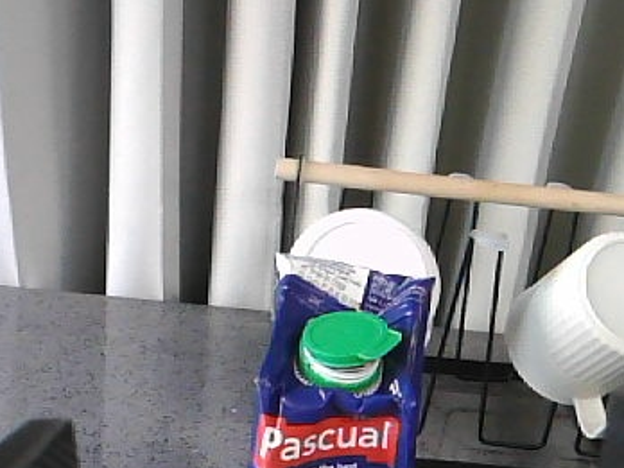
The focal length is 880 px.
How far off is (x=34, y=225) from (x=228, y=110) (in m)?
0.179

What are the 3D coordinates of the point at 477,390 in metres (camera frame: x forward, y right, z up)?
(0.639, 0.122, -0.115)

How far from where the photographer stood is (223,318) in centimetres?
70.8

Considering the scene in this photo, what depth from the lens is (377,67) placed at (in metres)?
0.672

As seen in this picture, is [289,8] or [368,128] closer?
[289,8]

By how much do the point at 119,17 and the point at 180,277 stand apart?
8.44 inches

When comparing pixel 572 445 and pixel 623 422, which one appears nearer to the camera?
pixel 623 422

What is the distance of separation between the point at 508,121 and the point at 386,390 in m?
0.417

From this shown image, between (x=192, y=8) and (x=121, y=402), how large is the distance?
28.6 cm

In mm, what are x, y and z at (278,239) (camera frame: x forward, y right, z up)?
(710, -27, -4)

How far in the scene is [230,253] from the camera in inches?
28.22

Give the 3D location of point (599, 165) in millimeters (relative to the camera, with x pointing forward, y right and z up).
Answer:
(717, 238, 56)

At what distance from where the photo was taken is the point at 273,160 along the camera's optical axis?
68.2 cm

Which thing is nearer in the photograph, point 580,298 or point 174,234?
point 580,298

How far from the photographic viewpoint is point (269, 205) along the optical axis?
0.696 metres

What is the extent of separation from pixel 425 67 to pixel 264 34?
4.72 inches

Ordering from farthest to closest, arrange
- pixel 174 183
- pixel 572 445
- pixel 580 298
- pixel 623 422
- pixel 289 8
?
pixel 174 183, pixel 289 8, pixel 572 445, pixel 580 298, pixel 623 422

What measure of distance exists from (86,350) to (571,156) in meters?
0.403

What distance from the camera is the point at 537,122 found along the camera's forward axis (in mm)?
661

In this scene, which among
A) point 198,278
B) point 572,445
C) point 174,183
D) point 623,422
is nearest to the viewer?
point 623,422

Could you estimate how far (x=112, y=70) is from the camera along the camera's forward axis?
2.172 feet

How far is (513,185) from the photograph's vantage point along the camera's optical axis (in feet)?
1.750

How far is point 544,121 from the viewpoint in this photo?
0.660 metres
